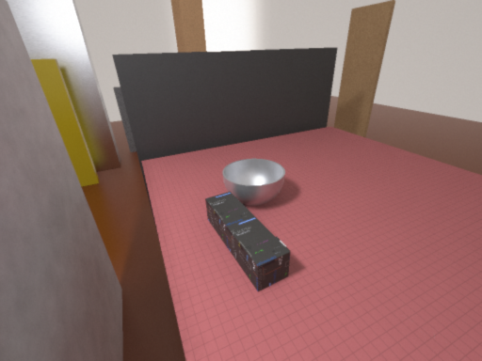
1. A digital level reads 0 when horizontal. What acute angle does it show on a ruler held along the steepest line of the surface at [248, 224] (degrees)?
0
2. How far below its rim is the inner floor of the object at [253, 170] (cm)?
8.4
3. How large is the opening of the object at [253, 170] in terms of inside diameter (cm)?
16.1
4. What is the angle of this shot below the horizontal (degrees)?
28
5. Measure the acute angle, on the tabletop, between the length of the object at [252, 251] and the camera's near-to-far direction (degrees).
27
